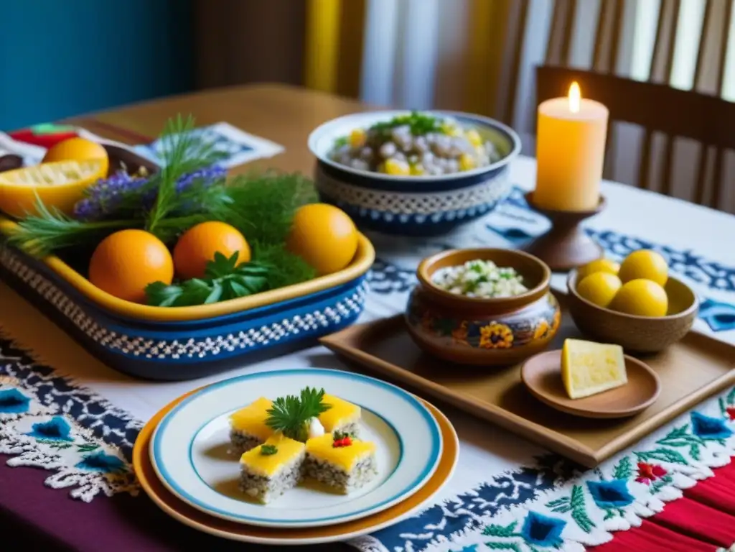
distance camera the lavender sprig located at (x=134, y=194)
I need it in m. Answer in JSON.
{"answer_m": 1.52}
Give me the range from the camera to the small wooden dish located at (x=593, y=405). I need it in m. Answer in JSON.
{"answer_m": 1.33}
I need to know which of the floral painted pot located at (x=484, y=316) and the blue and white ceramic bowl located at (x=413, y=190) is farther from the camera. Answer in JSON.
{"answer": "blue and white ceramic bowl"}
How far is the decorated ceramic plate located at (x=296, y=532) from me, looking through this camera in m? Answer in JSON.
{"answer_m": 1.19}
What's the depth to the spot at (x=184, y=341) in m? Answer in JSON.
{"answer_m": 1.39}
